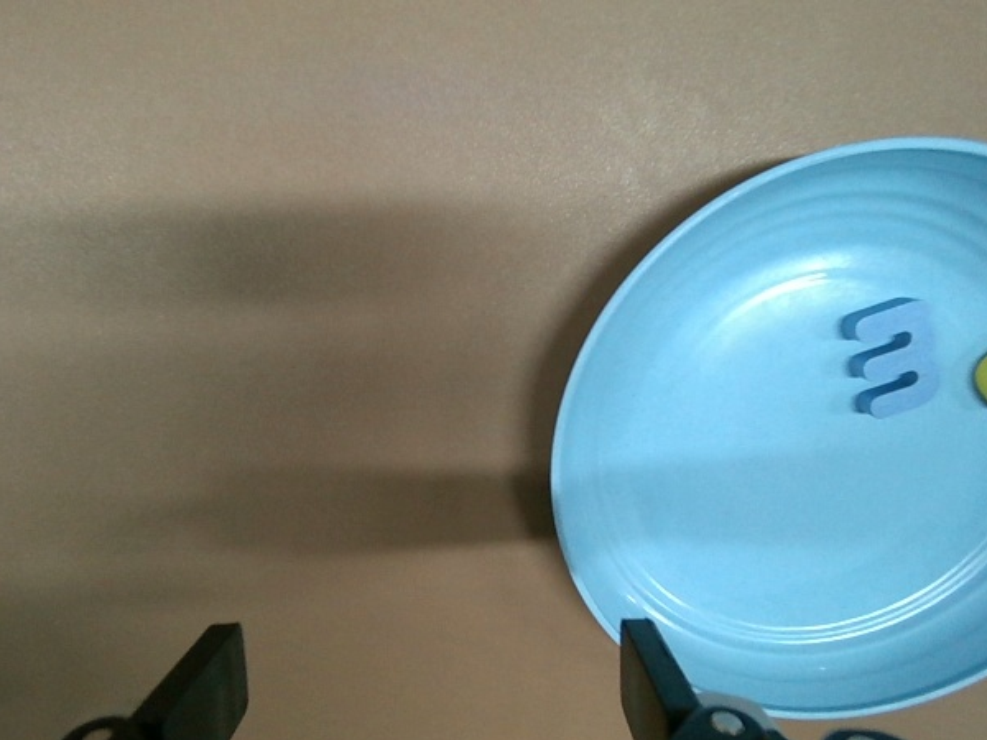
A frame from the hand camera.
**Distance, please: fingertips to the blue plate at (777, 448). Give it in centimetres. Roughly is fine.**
14 centimeters.

